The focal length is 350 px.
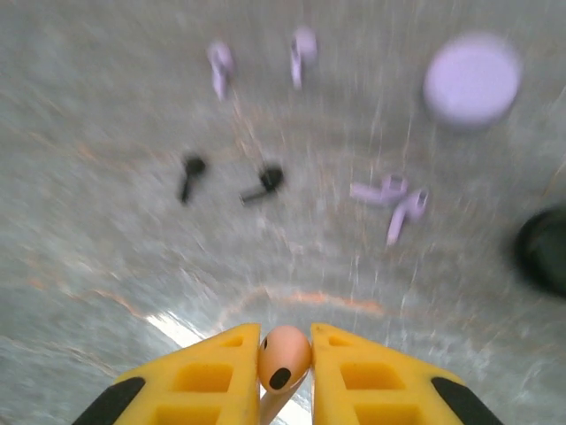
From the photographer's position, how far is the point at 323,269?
0.209 meters

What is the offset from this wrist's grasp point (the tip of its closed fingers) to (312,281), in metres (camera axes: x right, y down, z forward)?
(0.015, 0.008, 0.116)

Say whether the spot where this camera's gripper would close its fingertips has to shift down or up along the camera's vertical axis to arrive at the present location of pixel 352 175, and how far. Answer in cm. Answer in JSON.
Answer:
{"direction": "up", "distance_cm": 5.6}

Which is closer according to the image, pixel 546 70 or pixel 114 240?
pixel 546 70

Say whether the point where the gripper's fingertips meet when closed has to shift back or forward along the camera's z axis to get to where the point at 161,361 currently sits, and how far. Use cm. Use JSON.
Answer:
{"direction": "back", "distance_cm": 2.4}

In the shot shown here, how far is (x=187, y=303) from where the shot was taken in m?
0.223

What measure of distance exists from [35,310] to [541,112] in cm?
35.4

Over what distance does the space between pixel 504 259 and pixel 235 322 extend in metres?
0.161

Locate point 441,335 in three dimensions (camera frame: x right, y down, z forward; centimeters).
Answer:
(8.7, 7.0, 19.1)

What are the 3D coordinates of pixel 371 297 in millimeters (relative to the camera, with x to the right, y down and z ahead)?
(50, 51, 202)

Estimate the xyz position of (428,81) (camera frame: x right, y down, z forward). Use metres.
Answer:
(0.082, -0.074, 0.198)

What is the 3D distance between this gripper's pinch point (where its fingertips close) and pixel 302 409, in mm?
135

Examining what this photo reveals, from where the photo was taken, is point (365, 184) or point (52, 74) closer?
point (365, 184)

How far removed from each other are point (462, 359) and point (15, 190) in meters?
0.329

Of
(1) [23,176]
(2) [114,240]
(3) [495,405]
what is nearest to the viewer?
(3) [495,405]

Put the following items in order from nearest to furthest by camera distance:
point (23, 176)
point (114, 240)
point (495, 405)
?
1. point (495, 405)
2. point (114, 240)
3. point (23, 176)

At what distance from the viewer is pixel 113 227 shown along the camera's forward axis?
0.242 metres

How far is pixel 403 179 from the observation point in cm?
20.6

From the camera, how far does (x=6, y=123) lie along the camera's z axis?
0.275 m

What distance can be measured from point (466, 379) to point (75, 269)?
0.849 ft

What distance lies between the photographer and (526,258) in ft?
0.580

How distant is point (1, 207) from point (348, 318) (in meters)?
0.272

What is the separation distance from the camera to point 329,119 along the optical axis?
0.730 ft

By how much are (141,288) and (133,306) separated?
14 mm

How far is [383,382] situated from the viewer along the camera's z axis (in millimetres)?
71

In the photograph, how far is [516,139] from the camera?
7.83 inches

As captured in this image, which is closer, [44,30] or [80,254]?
[80,254]
